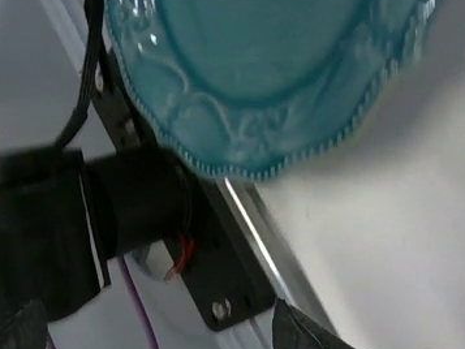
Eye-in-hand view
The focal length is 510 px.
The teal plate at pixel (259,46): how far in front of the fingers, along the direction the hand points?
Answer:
Still 135 millimeters.
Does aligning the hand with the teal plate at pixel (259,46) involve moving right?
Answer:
yes
